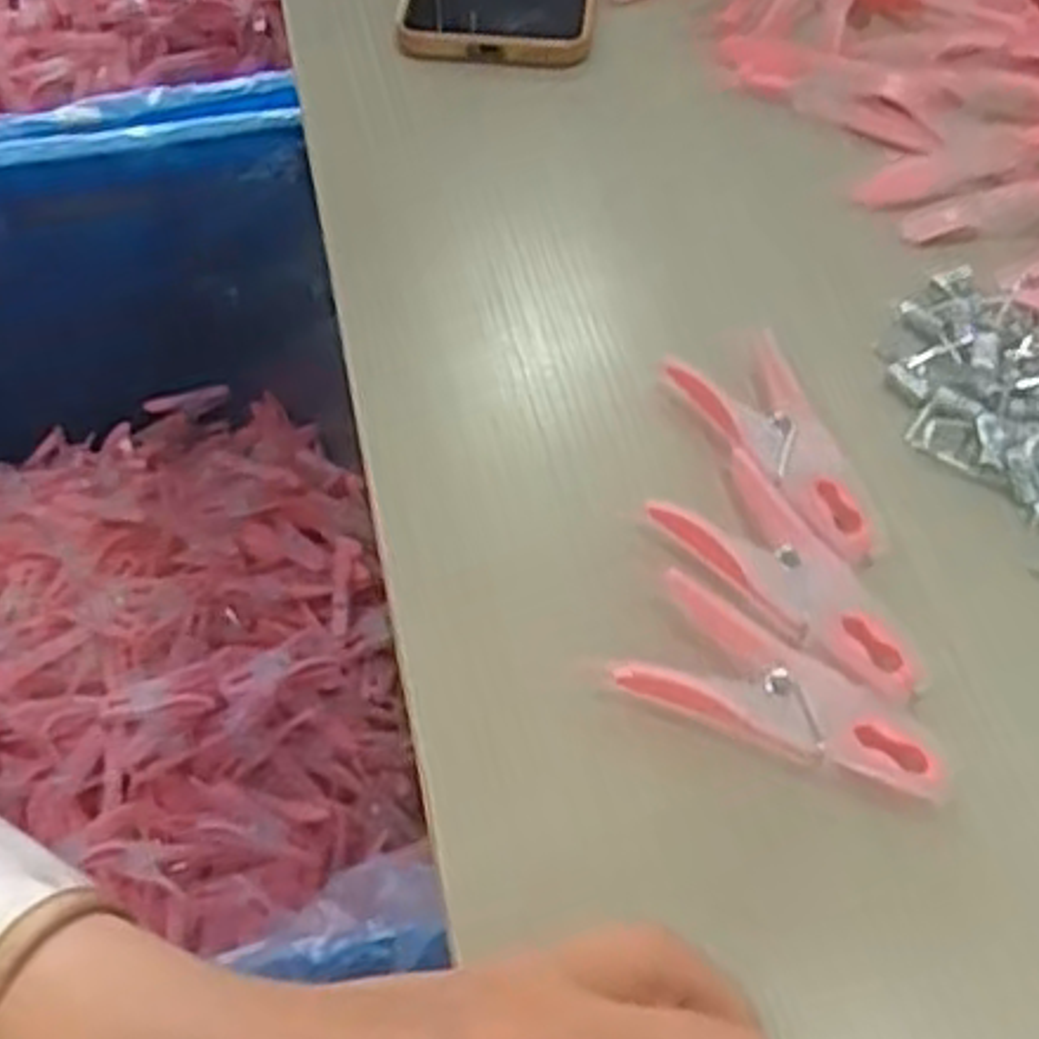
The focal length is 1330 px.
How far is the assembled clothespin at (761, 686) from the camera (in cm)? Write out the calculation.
Edges: (670, 599), (941, 766)
Real size ≈ 7.7 cm
Apparent size = sqrt((941 - 670)^2 + (766 - 599)^2) = 318 px
Depth = focal length * real size / apparent size = 1330 * 7.7 / 318 = 32.2 cm
